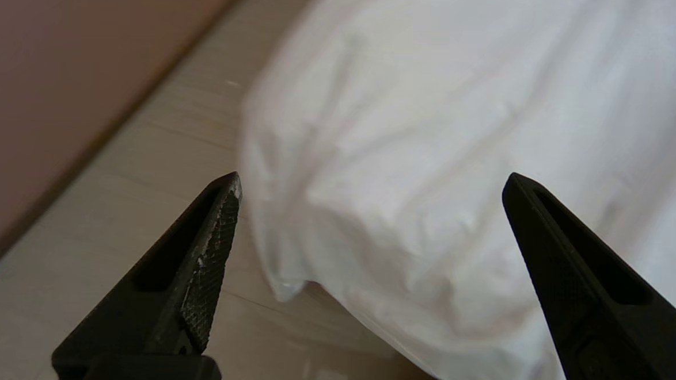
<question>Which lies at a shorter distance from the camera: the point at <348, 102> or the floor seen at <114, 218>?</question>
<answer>the point at <348, 102></answer>
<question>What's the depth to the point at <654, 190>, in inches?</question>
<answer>11.5 in</answer>
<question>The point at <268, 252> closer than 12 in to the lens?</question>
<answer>no</answer>
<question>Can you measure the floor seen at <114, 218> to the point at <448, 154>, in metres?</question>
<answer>0.948 m</answer>
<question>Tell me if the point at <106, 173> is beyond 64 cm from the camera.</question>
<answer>yes</answer>
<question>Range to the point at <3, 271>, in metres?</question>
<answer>0.937 m</answer>
